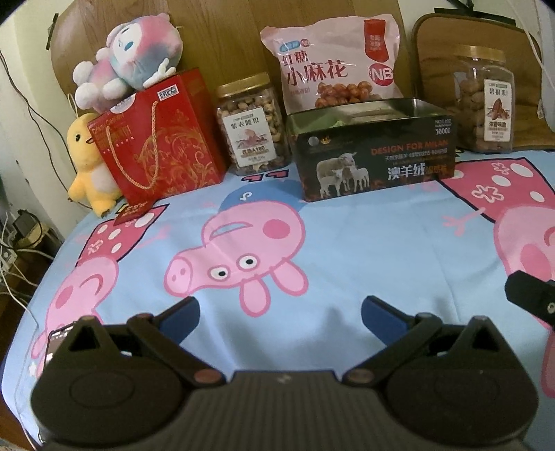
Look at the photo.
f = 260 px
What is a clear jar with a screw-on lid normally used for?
Storing dry food such as nuts
Determine the distance from the point near x=215, y=35 to the nut jar near x=252, y=123.
~0.213 m
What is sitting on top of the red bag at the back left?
Pastel pink and blue plush toys are sitting on top of it.
what is distance between the red gift bag near x=155, y=138 and the pink plush near x=128, y=55
~0.155 m
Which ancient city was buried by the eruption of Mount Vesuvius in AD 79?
Pompeii
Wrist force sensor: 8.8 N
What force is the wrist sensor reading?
The wrist force sensor is reading 8.8 N.
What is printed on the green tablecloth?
The tablecloth is blue, not green, and it has pink cartoon characters on it.
